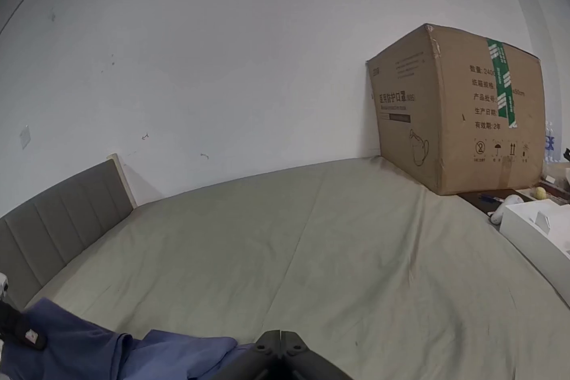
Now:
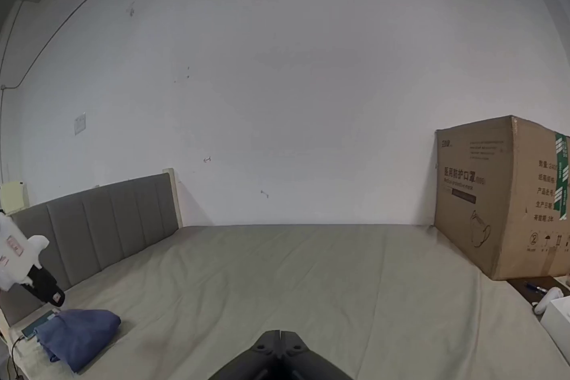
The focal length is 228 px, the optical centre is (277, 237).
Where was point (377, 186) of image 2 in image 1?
[314, 125]
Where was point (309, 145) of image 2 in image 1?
[237, 99]
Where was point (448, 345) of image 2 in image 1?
[379, 260]
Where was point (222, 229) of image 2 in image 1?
[171, 199]
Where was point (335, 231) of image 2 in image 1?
[276, 177]
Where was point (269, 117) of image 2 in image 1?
[195, 81]
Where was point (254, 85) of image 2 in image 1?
[176, 54]
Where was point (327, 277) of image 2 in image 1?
[258, 217]
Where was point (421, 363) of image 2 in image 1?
[345, 281]
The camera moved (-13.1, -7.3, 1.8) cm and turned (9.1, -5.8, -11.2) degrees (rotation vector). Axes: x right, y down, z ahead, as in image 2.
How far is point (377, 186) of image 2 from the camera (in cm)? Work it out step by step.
Same point in image 1: (314, 125)
Lens distortion: too large to triangulate
Depth by eye ≈ 107.7 cm
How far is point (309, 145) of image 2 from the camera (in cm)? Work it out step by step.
Same point in image 1: (237, 99)
Lens distortion: too large to triangulate
Depth by eye ≈ 109.7 cm
